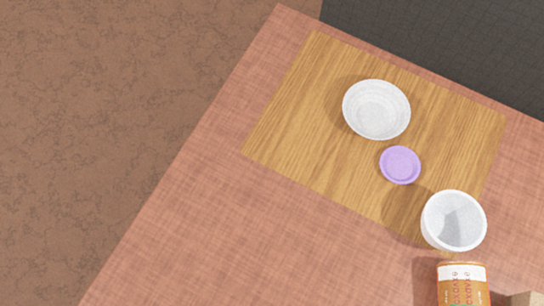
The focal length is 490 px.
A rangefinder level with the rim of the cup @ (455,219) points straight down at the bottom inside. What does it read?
60 millimeters
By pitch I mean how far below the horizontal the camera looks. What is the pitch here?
67 deg
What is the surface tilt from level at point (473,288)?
0 deg
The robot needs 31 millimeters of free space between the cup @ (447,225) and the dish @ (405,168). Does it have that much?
Yes
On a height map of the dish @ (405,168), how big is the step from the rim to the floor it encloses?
7 millimeters
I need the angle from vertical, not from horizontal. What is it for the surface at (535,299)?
90 deg
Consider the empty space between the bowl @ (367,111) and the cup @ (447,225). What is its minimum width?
114 millimeters
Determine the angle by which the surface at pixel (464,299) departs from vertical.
69 deg
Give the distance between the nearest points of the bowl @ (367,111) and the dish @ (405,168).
17 millimeters
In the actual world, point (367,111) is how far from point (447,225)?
220 millimeters
